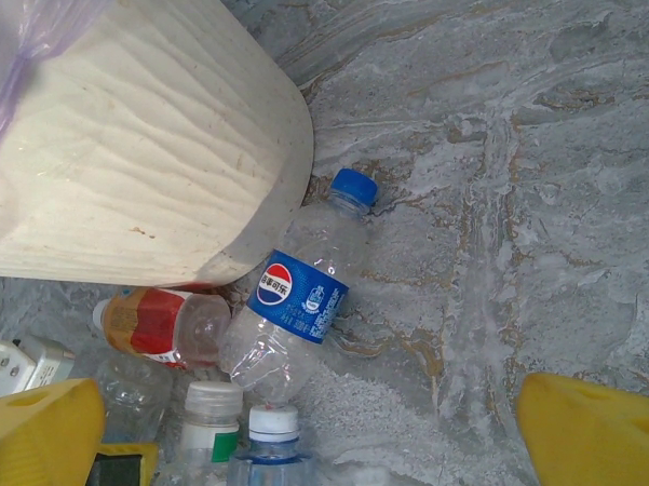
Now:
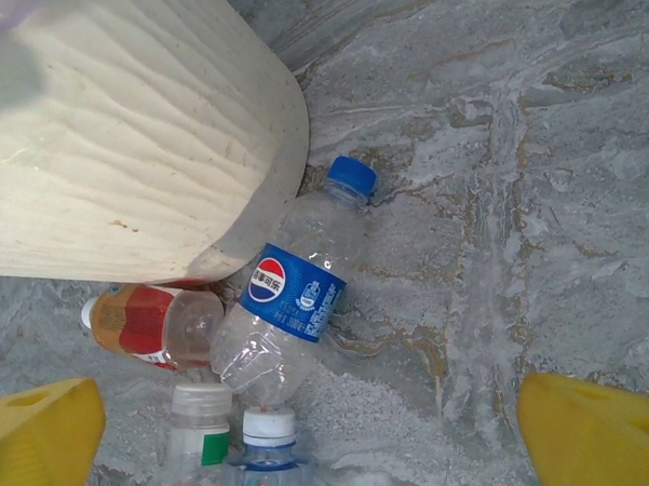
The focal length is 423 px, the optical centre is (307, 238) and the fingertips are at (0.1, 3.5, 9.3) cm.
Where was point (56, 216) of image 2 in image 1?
[82, 223]
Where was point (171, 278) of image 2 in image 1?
[180, 281]
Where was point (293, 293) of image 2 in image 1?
[299, 296]
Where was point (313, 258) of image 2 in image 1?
[318, 264]
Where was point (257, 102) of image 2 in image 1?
[266, 116]
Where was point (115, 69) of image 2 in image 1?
[140, 90]
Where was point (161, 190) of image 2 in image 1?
[177, 199]
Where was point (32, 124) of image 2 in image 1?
[67, 141]
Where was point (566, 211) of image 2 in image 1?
[554, 222]
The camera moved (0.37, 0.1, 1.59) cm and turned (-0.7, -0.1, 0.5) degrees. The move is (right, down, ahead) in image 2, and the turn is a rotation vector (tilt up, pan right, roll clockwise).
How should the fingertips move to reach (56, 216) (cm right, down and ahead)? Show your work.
In image 1: (82, 223)
Lens distortion: small
With the camera's turn undone = (82, 223) rotated by (0.7, 0.1, -0.5) degrees = (83, 220)
Shift in x = 83 - 56 = 27 px
Pixels from centre = 83 - 307 = -224 px
Depth = (focal length · move right - pixels from centre · move ahead) / shift = (423 · 0.37 - (-224) · 1.59) / 27 = (156.51 - (-356.16)) / 27 = 512.67 / 27 = 19.0 cm
Right of the camera = (x - centre x) · depth / focal length = (56 - 307) · 19.0 / 423 = -11.3 cm
Down from the camera = (y - centre y) · depth / focal length = (216 - 238) · 19.0 / 423 = -1.0 cm
Offset = (right, down, depth) - fingertips = (-11.3, -1.0, 19.0) - (0.1, 3.5, 9.3) = (-11.4, -4.5, 9.7) cm
Between the fingers? no
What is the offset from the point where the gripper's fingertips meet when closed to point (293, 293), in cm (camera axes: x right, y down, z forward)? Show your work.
In image 1: (299, 296)
Lens distortion: small
With the camera's turn undone = (299, 296) rotated by (0.7, 0.1, -0.5) degrees = (300, 291)
Shift in x = 300 - 293 = 7 px, too small to triangulate
Depth by eye ≈ 24.0 cm
Right of the camera = (x - centre x) · depth / focal length = (293 - 307) · 24.0 / 423 = -0.8 cm
Down from the camera = (y - centre y) · depth / focal length = (293 - 238) · 24.0 / 423 = 3.1 cm
Offset = (right, down, depth) - fingertips = (-0.8, 3.1, 24.0) - (0.1, 3.5, 9.3) = (-0.9, -0.4, 14.7) cm
Between the fingers? no
